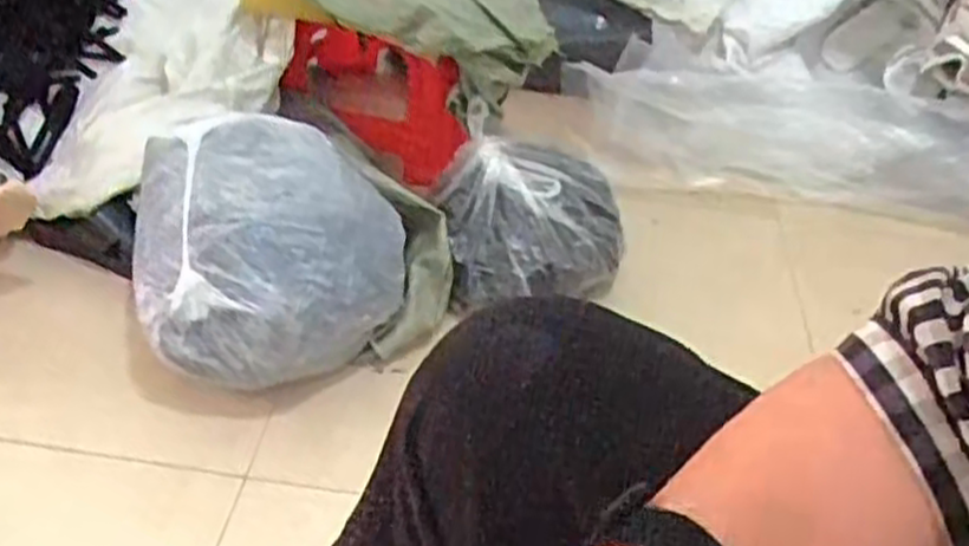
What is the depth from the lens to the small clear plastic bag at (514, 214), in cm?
106.4
